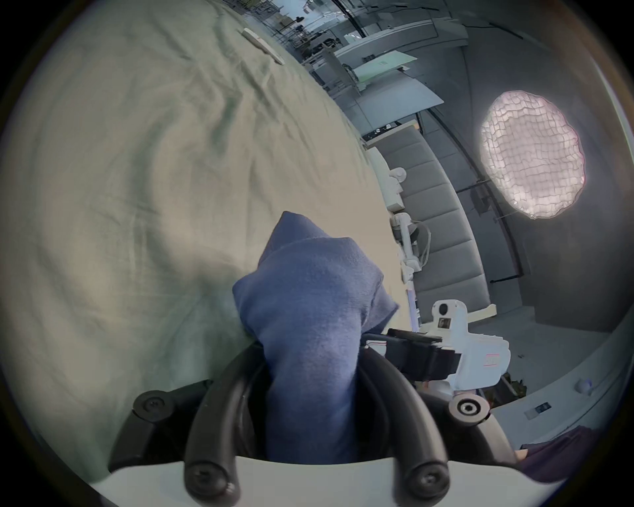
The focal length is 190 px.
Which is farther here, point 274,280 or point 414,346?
point 414,346

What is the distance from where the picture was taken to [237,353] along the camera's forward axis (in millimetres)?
89

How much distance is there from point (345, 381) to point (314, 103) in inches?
22.63

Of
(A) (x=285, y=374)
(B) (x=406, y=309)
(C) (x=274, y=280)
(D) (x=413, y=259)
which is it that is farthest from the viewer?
(D) (x=413, y=259)

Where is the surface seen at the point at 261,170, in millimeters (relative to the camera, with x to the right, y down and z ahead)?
(-49, -74, 150)

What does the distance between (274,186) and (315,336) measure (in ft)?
0.442

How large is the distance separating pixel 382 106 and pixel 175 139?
3.480 metres

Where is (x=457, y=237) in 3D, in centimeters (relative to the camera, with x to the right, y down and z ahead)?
(64.9, -7.7, 70.9)

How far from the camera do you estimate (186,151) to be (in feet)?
0.294

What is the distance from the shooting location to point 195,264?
84 millimetres

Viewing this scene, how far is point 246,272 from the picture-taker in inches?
4.38

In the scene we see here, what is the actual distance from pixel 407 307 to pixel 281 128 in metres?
0.585

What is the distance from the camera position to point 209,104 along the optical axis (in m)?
0.110

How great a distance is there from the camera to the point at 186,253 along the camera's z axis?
82mm

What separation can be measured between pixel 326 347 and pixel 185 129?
157mm

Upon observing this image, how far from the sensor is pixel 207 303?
84mm

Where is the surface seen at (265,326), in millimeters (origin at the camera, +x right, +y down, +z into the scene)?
(-24, 34, 81)

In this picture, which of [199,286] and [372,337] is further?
[372,337]

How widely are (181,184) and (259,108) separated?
0.161 m

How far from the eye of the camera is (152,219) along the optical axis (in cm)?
6.8

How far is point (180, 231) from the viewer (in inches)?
3.19

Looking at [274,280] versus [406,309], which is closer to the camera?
[274,280]

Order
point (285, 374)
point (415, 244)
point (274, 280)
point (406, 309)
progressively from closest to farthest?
point (285, 374) → point (274, 280) → point (406, 309) → point (415, 244)
